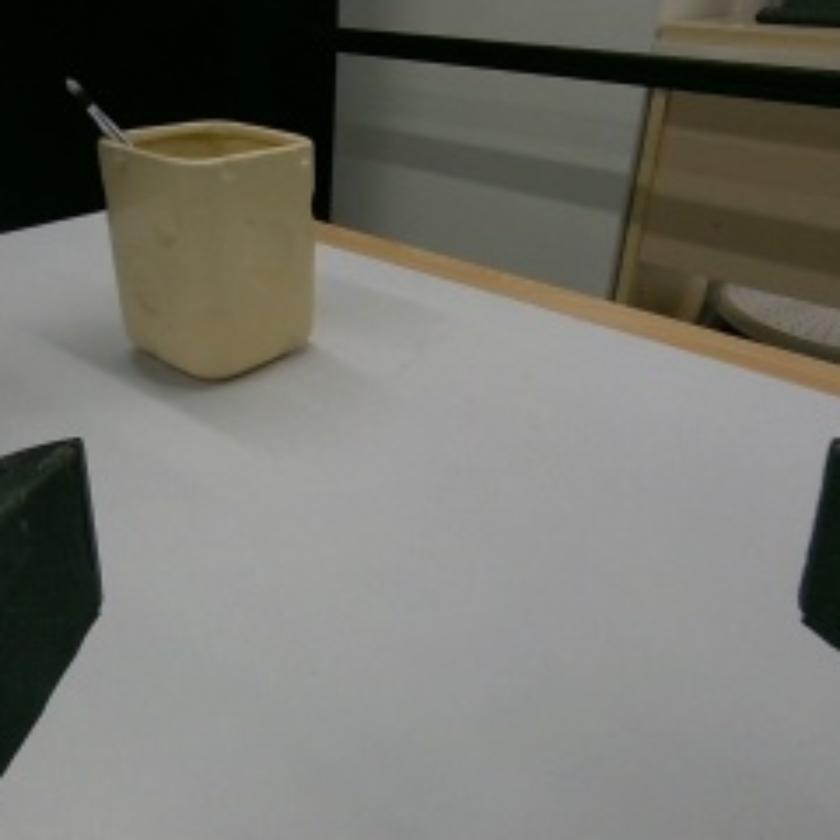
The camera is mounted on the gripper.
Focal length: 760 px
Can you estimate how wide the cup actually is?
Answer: roughly 9.7cm
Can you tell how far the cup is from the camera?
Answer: roughly 32.6cm
